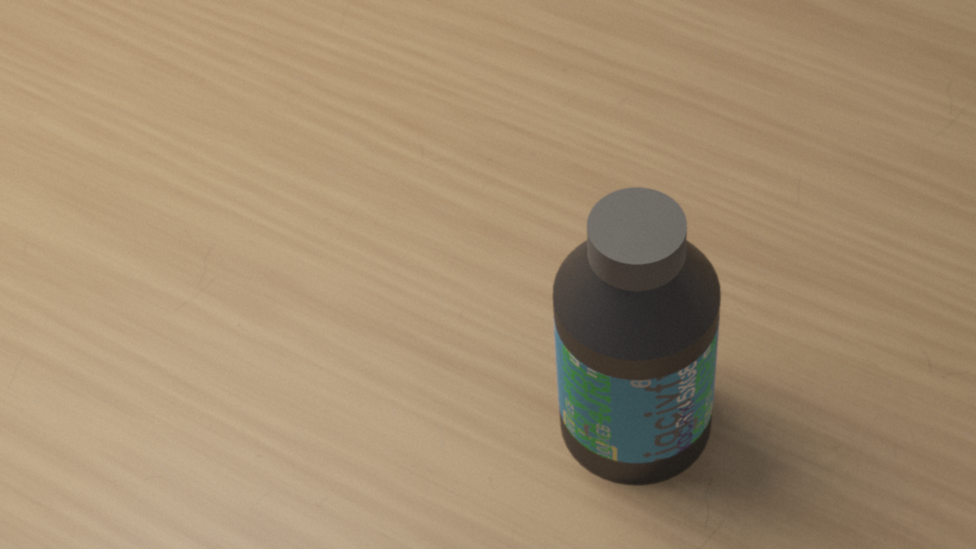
Could you check which is nearer to the camera, the point at (201,123) or the bottle near (636,341)?
Answer:
bottle near (636,341)
By what amount is the point at (318,88) deeper than the point at (726,330)? Give it in cm. Just the number.
Answer:
9.1
Compute the norm of the vector from the point at (726,330) to the bottle near (636,341). Give it in cm. Just the number.
Answer:
10.7
How far back is the point at (78,123) relative to the point at (614,204), as seen by the camera? Give it in cm. Just the number.
Answer:
18.8
Say the depth of the point at (460,119). Give it in cm. Just the number.
Answer:
66.4
What's the distance to the point at (696,393) from the camera position? Give it in cm. Just the number.
Answer:
52.1
The point at (460,119) is how far from the point at (78,123)? Give it in cm. Just the number.
Answer:
16.1
